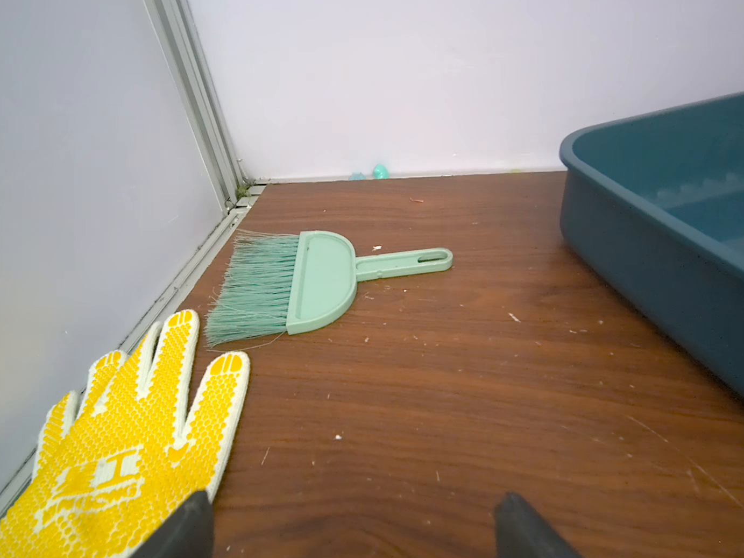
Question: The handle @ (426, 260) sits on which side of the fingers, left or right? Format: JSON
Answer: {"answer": "right"}

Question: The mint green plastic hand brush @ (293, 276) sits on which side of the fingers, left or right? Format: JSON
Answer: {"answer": "left"}

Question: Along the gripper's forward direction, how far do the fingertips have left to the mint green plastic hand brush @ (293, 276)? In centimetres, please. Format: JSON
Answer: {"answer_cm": 21.9}

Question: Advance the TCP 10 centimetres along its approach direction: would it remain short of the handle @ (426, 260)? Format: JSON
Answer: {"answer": true}

